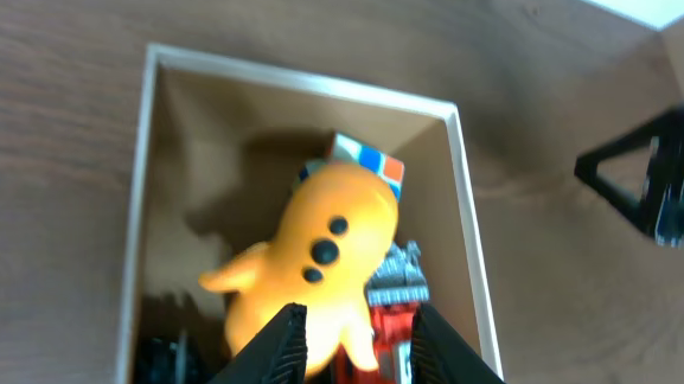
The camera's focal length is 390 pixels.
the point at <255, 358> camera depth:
0.069 meters.
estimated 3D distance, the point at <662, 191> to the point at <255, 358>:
0.202 meters.
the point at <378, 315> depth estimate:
0.233 meters.
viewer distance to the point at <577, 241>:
0.432 meters.
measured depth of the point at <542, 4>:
0.560 meters.
